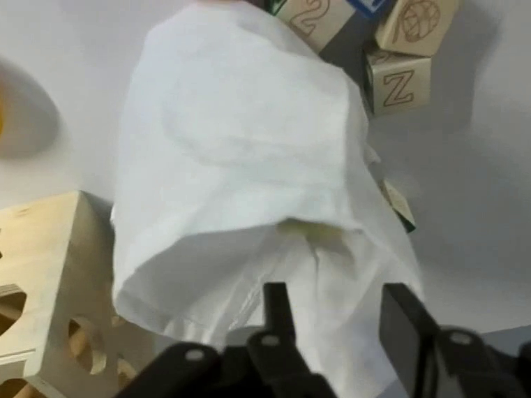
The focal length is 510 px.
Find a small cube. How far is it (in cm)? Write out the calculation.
Pixel: (410, 33)
Edge pixels: (378, 28), (448, 28)
Apparent span = 448 - 378 = 70 px
Actual span: about 3.4 cm
Distance = focal length * actual span / apparent span = 510 * 3.4 / 70 = 24.8 cm
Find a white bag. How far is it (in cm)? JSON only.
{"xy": [243, 154], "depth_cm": 18.1}
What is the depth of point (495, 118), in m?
0.326
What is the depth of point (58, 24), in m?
0.270
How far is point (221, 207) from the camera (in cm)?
17.2
